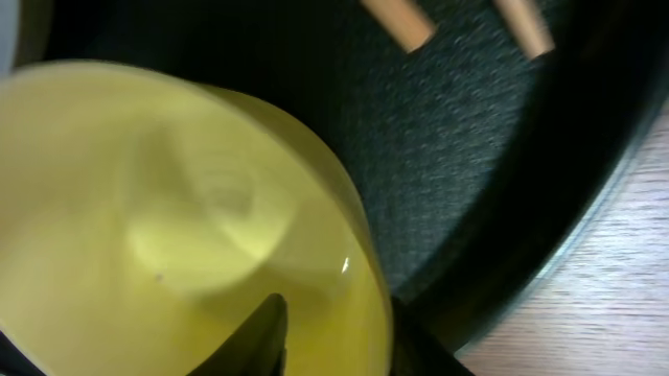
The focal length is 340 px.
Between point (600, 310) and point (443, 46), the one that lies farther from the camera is point (600, 310).
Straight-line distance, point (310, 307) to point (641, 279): 11 cm.
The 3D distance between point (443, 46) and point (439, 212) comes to 5 cm.
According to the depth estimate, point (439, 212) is 11 cm from the camera.
